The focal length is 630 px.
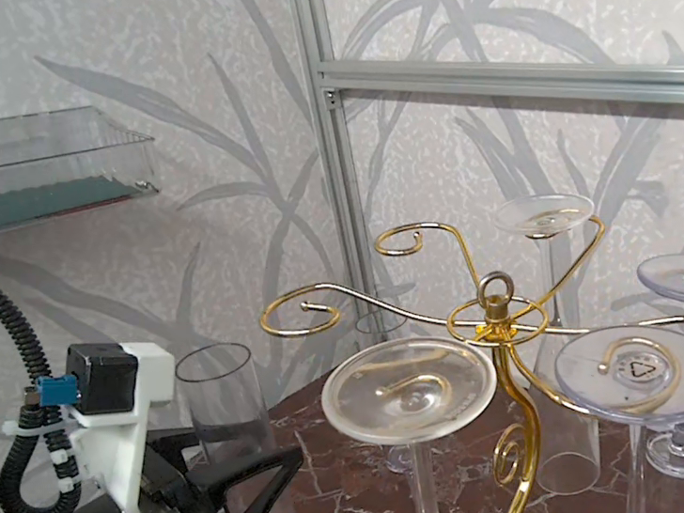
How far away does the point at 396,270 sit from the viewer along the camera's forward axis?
1.04 meters

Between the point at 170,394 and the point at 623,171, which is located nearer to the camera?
the point at 170,394

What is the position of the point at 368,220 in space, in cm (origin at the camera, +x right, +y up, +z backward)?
(4.9, 5.0, -105.2)

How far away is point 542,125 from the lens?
751mm

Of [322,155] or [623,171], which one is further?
[322,155]

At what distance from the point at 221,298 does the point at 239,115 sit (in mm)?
232

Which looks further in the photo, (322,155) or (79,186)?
(322,155)

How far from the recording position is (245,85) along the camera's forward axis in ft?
3.10

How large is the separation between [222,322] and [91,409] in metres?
0.58

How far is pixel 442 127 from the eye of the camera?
2.872 feet

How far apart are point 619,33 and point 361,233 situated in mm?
521

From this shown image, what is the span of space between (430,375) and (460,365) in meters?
0.01

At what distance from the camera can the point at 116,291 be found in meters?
0.88

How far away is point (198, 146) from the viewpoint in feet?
3.00

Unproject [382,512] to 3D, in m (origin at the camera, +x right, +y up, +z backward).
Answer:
(0.044, -0.267, -0.695)

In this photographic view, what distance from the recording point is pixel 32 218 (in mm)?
703

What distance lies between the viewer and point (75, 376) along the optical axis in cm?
38.9
